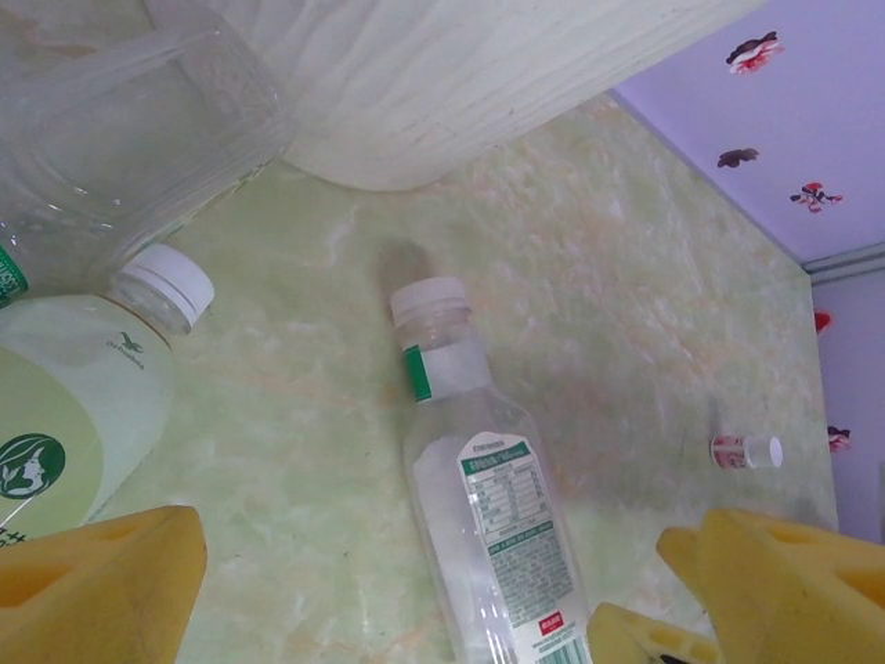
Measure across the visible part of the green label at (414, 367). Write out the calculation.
True size ≈ 2.8 cm
Edge pixels: (409, 347), (424, 399)
Size in pixels = √((424 − 409)² + (399 − 347)²) = 54 px
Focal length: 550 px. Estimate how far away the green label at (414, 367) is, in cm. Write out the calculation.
Depth = focal length × true size / size in pixels = 550 × 2.8 / 54 = 28.5 cm
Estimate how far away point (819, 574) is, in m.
0.068
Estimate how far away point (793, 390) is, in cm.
64.5
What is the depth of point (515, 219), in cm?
38.2
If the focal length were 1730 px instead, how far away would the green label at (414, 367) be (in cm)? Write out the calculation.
Depth = focal length × true size / size in pixels = 1730 × 2.8 / 54 = 89.7 cm
